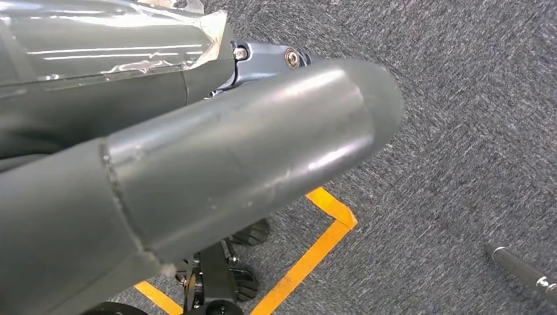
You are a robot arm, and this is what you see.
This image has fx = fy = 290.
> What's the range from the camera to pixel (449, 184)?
Roughly 50.3 cm
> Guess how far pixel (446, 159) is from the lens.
Roughly 49.6 cm
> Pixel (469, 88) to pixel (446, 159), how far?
Roughly 12.5 cm
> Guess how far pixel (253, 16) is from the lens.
Roughly 48.3 cm
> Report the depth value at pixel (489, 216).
Roughly 50.7 cm
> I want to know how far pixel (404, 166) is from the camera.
Roughly 50.4 cm
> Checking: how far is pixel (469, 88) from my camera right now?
Roughly 47.7 cm
